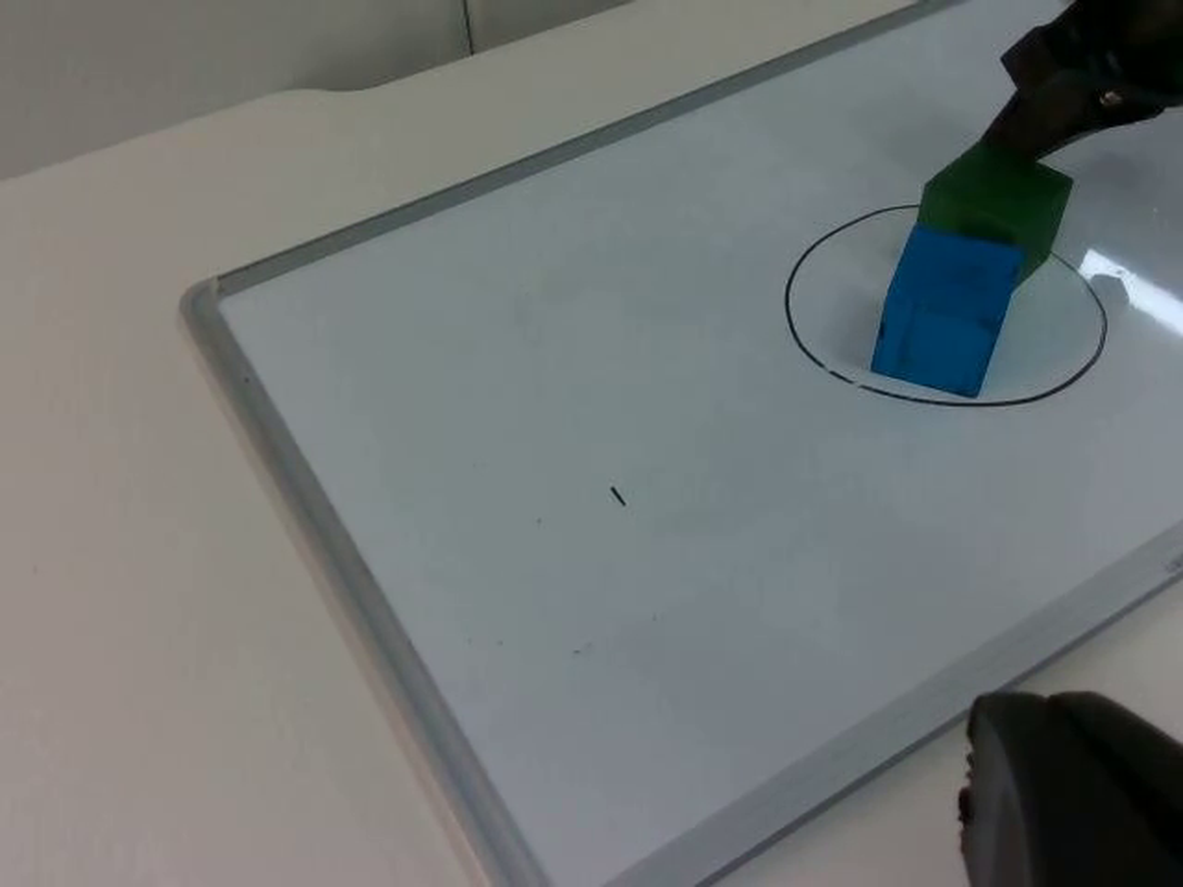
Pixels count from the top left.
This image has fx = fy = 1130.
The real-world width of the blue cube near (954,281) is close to 0.048 m.
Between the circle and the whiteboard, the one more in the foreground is the whiteboard.
